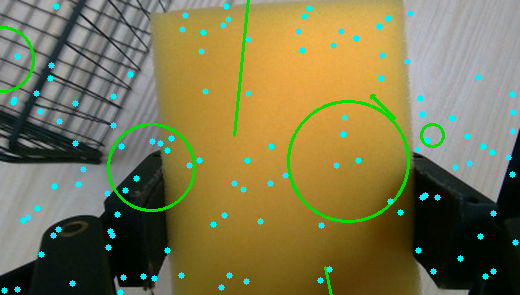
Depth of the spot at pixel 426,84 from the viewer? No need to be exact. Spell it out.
One hundred ninety-eight millimetres.
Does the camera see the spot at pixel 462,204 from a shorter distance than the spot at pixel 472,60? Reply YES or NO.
YES.
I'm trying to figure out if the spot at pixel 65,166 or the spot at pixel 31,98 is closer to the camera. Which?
The spot at pixel 31,98.
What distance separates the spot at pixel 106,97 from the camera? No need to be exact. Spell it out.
One hundred eighty-one millimetres.
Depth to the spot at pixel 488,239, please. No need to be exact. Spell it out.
Sixty-six millimetres.
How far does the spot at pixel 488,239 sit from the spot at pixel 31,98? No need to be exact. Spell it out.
One hundred forty-four millimetres.
